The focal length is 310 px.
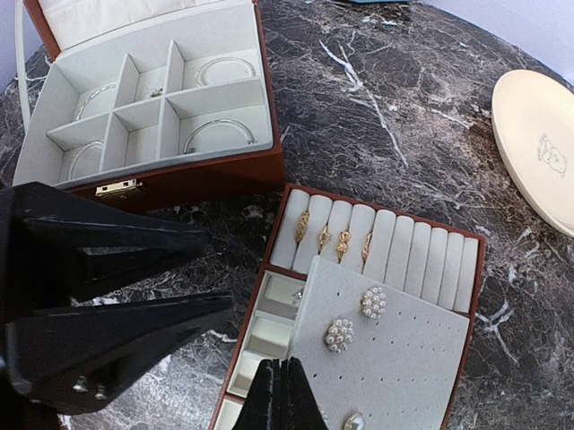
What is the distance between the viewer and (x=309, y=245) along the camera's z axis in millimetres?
204

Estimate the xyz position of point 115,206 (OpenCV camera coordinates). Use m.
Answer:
(-0.132, -0.007, 0.224)

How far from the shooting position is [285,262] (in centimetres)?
20.1

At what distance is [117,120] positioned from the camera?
0.24 m

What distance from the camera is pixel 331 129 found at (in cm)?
25.7

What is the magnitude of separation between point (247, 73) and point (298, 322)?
0.821 ft

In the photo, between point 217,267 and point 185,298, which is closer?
point 185,298

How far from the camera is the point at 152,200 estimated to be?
0.736ft

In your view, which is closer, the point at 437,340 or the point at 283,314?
the point at 437,340

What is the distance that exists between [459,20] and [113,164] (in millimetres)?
453

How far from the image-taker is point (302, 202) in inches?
8.44

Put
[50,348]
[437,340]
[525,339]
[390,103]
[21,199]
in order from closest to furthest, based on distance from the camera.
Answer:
[50,348], [21,199], [437,340], [525,339], [390,103]

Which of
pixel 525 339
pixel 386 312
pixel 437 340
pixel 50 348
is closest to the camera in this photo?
pixel 50 348

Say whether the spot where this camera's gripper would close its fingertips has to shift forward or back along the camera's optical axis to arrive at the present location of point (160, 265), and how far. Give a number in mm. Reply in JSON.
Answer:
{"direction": "forward", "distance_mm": 36}

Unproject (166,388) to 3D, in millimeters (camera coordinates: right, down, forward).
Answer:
(-84, 130, 195)

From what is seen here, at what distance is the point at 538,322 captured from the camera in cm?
18.8

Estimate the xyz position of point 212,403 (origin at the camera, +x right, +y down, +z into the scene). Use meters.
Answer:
(-0.048, 0.136, 0.191)

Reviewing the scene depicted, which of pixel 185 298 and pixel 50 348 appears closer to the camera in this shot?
pixel 50 348

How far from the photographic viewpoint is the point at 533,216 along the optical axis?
0.22 metres

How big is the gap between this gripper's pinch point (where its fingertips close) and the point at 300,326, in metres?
0.02

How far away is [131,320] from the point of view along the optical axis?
3.26 inches

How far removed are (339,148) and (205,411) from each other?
233 mm

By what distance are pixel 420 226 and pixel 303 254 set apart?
0.09m

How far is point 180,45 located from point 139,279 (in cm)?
24.9

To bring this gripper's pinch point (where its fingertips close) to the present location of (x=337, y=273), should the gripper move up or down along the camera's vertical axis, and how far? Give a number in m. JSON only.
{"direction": "up", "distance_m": 0.030}

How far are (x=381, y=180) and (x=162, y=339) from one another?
7.88 inches

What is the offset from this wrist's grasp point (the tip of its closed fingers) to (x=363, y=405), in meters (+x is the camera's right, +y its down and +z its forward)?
(0.037, 0.032, 0.021)
